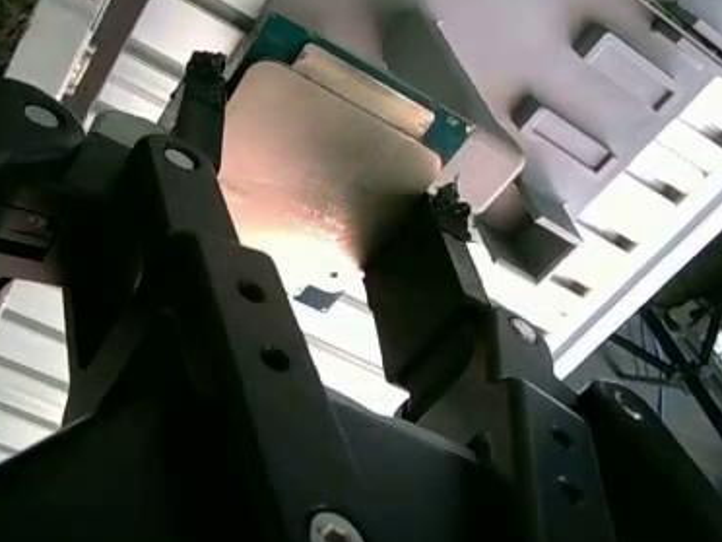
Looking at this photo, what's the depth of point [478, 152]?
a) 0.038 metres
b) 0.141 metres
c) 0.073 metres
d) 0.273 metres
d) 0.273 metres

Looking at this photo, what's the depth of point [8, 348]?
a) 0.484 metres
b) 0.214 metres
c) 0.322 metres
a) 0.484 metres

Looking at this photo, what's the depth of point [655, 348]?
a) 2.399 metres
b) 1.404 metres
b) 1.404 metres

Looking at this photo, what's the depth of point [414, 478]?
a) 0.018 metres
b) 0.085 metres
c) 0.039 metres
b) 0.085 metres

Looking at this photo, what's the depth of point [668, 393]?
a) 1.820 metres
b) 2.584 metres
a) 1.820 metres

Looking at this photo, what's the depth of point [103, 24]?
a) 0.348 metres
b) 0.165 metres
a) 0.348 metres

